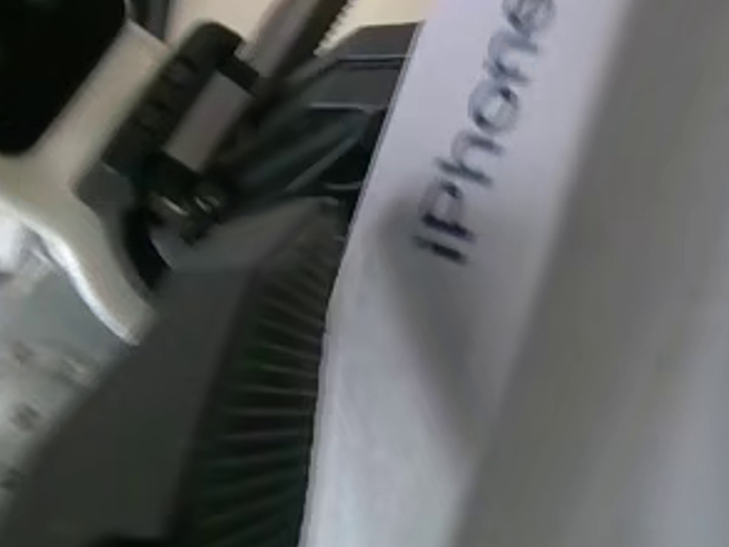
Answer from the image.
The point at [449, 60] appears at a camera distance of 105 mm.
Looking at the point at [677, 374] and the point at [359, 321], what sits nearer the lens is the point at [359, 321].
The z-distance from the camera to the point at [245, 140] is 181 mm.
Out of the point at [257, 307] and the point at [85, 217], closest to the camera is the point at [257, 307].
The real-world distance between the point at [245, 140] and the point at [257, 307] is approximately 108 mm.
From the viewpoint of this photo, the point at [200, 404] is 68 mm away.
